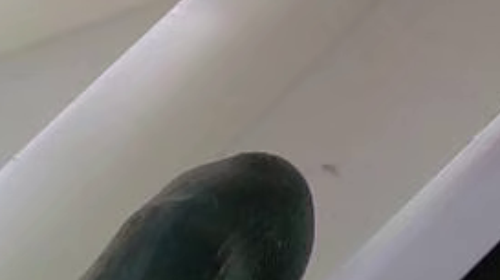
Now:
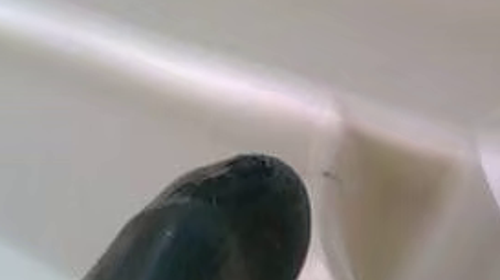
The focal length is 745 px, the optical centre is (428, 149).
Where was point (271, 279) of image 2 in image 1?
on the gripper
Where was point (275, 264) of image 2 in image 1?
on the gripper
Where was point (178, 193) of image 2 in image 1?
on the gripper
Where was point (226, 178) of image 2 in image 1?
on the gripper
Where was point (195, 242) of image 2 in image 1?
on the gripper
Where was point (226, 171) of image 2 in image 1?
on the gripper
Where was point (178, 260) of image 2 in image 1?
on the gripper
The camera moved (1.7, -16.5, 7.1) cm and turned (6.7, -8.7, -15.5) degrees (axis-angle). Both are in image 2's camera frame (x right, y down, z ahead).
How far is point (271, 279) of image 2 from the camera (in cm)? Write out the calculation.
Match in image 1: it moves with the camera, so can't triangulate
Estimated depth ~ 9.0 cm
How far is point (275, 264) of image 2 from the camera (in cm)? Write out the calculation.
Match in image 1: it moves with the camera, so can't triangulate
Estimated depth ~ 9.1 cm
